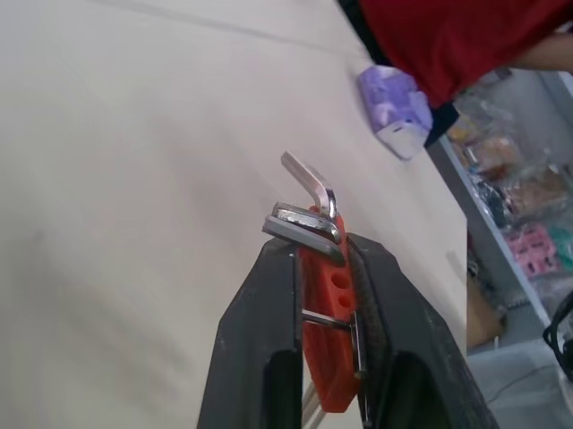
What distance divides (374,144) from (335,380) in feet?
1.367

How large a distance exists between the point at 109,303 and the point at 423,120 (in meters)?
0.465

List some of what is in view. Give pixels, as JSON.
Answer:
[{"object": "hex key holder", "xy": [330, 343]}]

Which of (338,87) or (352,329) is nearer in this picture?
(352,329)

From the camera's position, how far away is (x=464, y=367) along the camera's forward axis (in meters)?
0.061

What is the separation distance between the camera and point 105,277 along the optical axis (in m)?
0.125

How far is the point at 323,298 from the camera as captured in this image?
0.083 meters

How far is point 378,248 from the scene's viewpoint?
0.282 feet

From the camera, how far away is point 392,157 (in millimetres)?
499

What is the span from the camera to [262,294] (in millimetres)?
68

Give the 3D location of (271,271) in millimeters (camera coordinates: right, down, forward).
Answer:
(-3, 11, 74)

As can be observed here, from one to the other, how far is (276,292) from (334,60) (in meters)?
0.485

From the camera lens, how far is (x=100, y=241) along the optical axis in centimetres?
12.9

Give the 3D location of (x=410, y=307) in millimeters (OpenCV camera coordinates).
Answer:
(23, 17, 67)

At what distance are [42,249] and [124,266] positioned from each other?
0.028m

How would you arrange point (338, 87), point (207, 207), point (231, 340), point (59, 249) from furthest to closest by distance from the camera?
point (338, 87) > point (207, 207) > point (59, 249) > point (231, 340)

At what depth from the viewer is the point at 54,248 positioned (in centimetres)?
11.6

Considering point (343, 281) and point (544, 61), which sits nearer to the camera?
point (343, 281)
